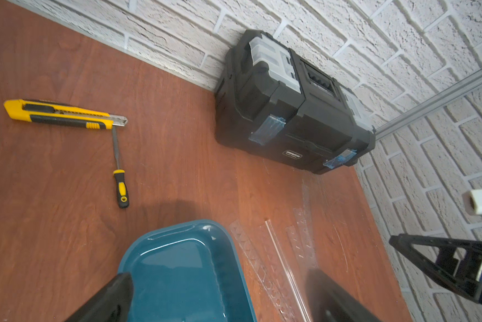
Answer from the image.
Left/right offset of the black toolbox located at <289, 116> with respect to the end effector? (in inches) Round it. right 5 inches
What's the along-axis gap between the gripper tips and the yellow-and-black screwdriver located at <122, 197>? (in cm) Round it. 18 centimeters
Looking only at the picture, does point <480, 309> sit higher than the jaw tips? no
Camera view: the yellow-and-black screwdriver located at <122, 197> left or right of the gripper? left
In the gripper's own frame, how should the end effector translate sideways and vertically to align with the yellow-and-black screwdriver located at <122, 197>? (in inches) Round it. left 6 inches, down 3 inches
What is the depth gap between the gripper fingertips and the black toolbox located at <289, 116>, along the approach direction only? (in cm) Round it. 32 centimeters
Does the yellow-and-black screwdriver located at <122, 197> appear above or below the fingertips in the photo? above
